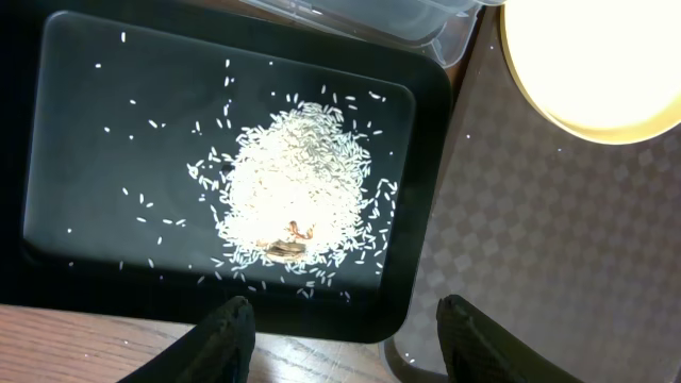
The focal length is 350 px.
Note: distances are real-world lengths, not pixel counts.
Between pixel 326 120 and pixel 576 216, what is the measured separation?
0.700 feet

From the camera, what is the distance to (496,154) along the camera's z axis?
0.260 metres

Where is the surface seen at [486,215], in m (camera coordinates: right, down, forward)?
(0.110, 0.018, 0.265)

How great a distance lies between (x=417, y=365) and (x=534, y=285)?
0.374ft

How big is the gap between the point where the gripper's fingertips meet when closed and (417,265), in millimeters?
151

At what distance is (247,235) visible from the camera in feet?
0.800

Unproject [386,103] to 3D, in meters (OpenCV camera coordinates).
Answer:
(0.031, -0.063, 0.247)

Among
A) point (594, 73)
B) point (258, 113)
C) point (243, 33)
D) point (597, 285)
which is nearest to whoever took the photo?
point (243, 33)

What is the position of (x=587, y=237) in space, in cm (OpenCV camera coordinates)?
(19.9, 3.7, 27.9)

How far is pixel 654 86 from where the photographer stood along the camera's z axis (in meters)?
0.267

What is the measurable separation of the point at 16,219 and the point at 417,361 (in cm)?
29.8

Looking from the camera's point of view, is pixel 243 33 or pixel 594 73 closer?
pixel 243 33

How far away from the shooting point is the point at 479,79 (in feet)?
0.825

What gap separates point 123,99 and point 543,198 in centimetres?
31.0

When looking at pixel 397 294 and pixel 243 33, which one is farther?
pixel 397 294

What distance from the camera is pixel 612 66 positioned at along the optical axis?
0.262 meters

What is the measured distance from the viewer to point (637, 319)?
0.967 ft

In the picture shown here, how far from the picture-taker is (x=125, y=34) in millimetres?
218

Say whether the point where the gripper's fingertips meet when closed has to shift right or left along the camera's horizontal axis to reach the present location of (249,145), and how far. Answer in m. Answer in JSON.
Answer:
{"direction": "left", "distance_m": 0.063}

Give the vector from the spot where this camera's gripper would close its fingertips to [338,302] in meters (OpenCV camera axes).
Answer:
(-0.003, 0.049, 0.164)

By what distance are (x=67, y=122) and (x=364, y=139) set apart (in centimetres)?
19.5

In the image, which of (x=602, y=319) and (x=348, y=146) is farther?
(x=602, y=319)

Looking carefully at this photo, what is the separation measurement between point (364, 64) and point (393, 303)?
168mm

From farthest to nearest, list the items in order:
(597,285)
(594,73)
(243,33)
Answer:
(597,285) → (594,73) → (243,33)

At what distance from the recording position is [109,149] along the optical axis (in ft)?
0.741

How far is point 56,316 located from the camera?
0.236m

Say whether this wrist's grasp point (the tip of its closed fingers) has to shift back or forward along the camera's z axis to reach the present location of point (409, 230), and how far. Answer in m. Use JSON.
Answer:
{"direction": "forward", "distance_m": 0.154}
